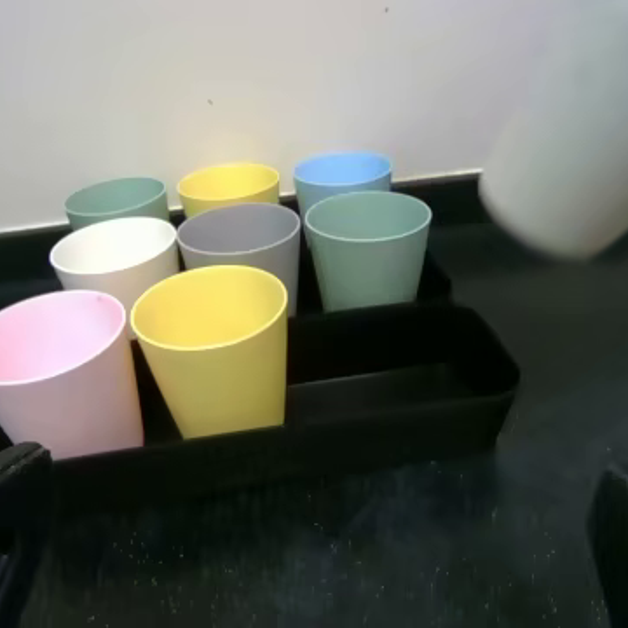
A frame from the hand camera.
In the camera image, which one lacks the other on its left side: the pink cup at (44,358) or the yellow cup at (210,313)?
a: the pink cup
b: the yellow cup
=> a
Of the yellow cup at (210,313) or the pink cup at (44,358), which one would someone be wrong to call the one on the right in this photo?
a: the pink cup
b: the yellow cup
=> a
